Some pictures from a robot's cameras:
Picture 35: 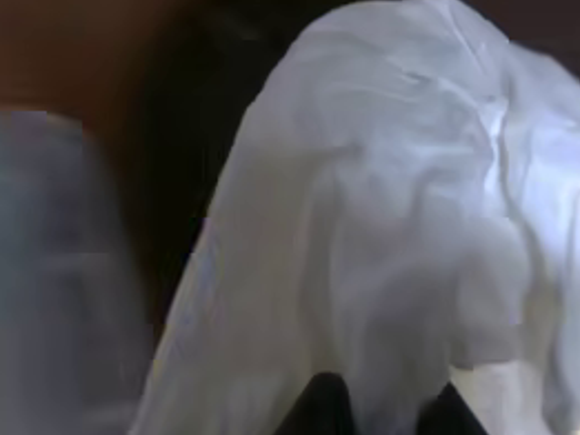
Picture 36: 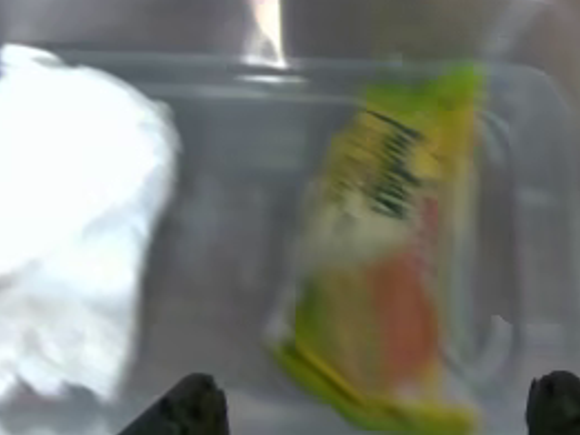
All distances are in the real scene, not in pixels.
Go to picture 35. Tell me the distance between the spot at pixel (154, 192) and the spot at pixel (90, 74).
1.9 in
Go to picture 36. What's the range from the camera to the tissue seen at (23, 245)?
9.1 in
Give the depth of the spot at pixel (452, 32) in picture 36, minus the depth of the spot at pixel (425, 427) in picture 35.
5.7 in
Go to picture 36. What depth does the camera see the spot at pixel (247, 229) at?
10.0 in
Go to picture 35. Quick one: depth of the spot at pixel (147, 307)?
8.8 in
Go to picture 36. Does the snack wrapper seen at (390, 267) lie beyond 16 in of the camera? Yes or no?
no
